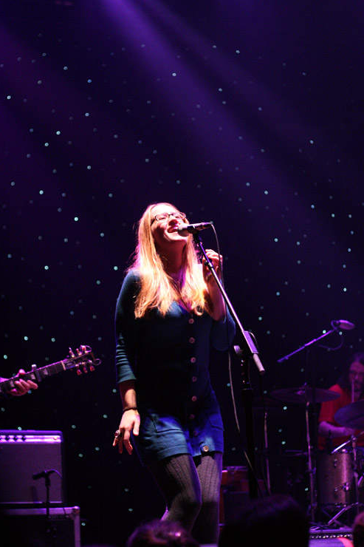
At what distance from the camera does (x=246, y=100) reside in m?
7.26

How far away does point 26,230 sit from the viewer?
6.31m

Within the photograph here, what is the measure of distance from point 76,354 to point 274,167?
132 inches

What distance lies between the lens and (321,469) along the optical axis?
21.6ft

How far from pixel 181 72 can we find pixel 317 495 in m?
4.59

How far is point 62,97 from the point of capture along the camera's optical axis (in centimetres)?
658

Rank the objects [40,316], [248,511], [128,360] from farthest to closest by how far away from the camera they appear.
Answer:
[40,316]
[128,360]
[248,511]

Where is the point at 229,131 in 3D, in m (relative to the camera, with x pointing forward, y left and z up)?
(7.18, -0.52, 1.57)

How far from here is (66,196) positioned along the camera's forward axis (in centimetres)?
648

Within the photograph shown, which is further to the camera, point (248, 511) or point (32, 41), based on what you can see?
point (32, 41)

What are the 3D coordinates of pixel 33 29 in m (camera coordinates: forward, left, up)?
(6.62, 1.52, 2.49)

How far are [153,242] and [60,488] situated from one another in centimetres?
243

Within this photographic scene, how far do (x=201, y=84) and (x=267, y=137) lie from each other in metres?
0.96

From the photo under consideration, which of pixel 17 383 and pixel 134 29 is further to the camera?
pixel 134 29

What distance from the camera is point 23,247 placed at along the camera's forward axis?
20.6 ft

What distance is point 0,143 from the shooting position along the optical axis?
640 cm

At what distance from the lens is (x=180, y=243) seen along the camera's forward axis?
3214mm

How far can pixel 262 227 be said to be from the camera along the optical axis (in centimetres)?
725

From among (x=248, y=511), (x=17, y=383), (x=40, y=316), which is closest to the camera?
(x=248, y=511)

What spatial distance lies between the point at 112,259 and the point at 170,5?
109 inches

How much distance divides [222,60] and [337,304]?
120 inches

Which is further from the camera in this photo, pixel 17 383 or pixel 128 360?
pixel 17 383

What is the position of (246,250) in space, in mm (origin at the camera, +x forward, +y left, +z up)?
(7198, -715, 259)
